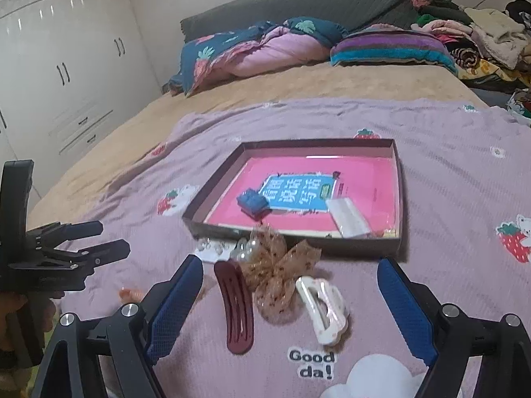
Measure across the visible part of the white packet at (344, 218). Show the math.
Real span ≈ 3.5 cm
Edge pixels: (335, 224), (359, 211)
Span in the image = √((359 - 335)² + (224 - 211)²) = 27 px
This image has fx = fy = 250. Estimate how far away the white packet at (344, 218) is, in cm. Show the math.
Depth = focal length × real span / span in the image = 250 × 3.5 / 27 = 32.4 cm
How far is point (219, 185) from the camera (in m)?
0.44
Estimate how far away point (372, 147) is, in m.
0.42
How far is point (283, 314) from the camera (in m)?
0.24
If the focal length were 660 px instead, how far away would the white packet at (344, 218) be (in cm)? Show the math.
Depth = focal length × real span / span in the image = 660 × 3.5 / 27 = 85.6 cm
